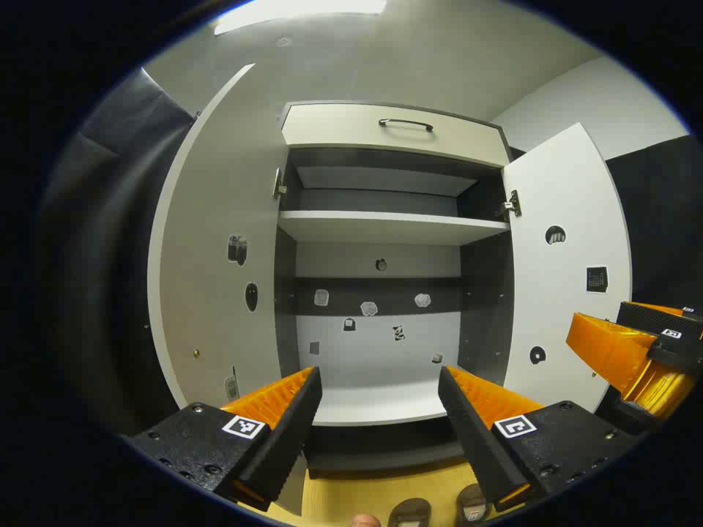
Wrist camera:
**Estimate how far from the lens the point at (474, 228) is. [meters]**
~0.443 m

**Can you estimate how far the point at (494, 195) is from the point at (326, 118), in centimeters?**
~43.6 cm

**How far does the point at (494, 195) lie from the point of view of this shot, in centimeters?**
~46.2 cm

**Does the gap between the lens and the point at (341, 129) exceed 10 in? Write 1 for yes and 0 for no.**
1

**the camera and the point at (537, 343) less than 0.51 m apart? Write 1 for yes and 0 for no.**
1

